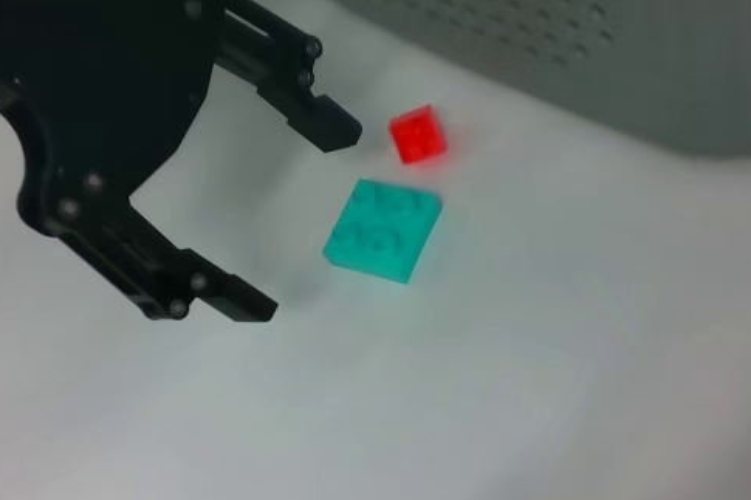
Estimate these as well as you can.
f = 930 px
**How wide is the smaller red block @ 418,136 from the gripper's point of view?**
1.7 centimetres

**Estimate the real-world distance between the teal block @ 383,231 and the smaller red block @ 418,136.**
3.8 centimetres

